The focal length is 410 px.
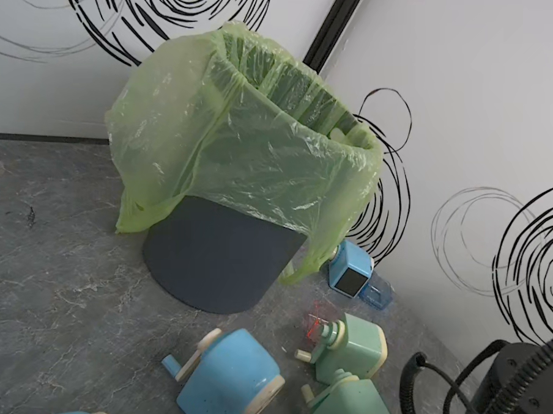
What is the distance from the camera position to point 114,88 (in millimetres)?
673

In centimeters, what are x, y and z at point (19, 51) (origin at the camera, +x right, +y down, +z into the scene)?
(-28.4, -16.2, 57.0)

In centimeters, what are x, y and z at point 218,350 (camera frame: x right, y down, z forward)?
(-4.7, 11.8, 36.2)

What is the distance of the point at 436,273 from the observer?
76.8 cm

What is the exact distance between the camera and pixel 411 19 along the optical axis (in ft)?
2.531

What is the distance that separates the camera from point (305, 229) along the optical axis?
16.55 inches

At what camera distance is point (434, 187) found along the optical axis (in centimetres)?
76.1

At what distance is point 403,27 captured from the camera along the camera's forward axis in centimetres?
78.3

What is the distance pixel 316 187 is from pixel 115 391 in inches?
9.73

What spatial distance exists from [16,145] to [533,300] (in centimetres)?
79.6

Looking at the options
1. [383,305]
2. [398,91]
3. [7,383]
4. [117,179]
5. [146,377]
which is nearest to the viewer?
[7,383]

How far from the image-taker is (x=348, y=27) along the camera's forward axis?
85.6cm

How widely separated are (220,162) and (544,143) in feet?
1.844

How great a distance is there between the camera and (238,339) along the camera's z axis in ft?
1.223

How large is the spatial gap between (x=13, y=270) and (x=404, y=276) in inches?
24.96

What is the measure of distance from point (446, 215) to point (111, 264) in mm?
567

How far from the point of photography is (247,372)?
356 mm

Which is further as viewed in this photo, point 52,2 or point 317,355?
point 52,2

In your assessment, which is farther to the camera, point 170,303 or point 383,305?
point 383,305

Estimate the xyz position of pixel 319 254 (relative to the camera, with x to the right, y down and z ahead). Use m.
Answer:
(0.052, 0.053, 0.472)

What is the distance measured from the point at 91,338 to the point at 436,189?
60.7 cm

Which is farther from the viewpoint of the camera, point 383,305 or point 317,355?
point 383,305

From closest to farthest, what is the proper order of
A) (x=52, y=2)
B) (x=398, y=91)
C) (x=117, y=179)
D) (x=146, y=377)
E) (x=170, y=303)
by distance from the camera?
(x=146, y=377), (x=170, y=303), (x=52, y=2), (x=117, y=179), (x=398, y=91)
